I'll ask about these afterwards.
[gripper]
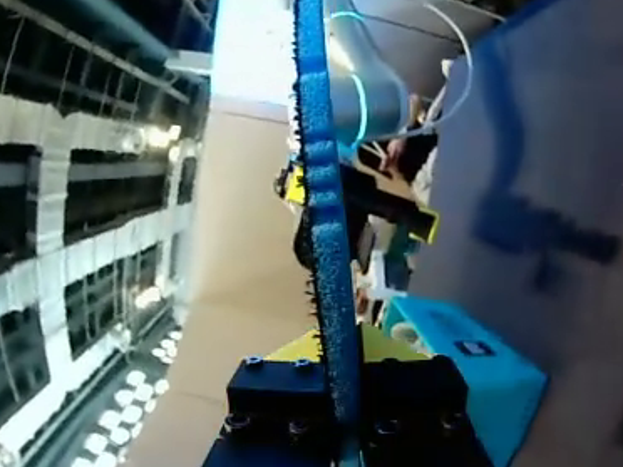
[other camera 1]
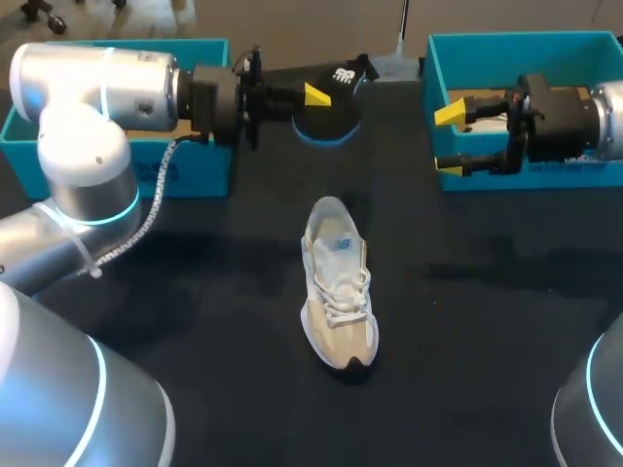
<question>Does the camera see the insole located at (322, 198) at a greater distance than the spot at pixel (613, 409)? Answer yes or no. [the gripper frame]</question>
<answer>no</answer>
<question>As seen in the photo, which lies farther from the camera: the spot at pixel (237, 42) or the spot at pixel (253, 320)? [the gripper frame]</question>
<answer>The spot at pixel (253, 320) is the farther one.</answer>
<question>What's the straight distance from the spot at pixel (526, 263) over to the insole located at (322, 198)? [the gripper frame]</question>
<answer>It's about 0.52 m.</answer>
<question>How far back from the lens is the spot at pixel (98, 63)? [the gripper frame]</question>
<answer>Around 4.29 m.</answer>
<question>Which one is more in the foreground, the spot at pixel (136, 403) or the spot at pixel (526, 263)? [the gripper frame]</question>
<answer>It's the spot at pixel (526, 263).</answer>
